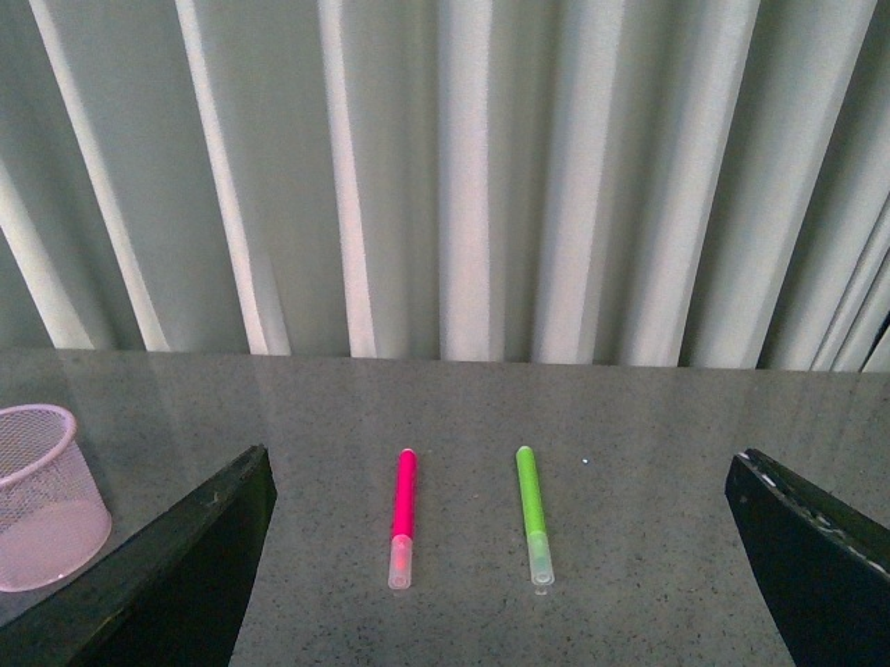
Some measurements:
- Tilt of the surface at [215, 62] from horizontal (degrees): 87
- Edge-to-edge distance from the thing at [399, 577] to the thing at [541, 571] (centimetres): 9
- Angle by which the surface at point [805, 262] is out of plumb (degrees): 6
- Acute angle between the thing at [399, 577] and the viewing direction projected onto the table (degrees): 0
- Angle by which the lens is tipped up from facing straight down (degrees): 63
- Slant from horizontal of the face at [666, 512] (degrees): 0
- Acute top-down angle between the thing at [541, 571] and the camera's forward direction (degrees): 1
